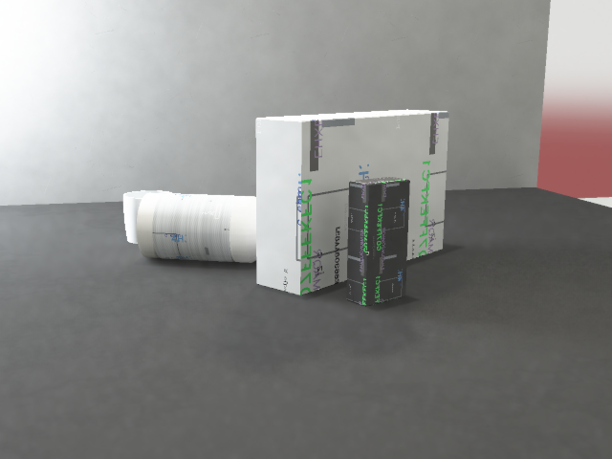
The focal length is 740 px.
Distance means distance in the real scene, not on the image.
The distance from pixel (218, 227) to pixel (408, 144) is 0.186 m.
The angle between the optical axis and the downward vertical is 78°.
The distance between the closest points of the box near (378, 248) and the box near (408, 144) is 0.034 m.
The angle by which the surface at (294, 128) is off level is 90°.
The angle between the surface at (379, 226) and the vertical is 0°.
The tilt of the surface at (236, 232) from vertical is 6°.
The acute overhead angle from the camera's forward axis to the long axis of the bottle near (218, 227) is 81°.
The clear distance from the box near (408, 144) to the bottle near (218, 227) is 0.010 m.
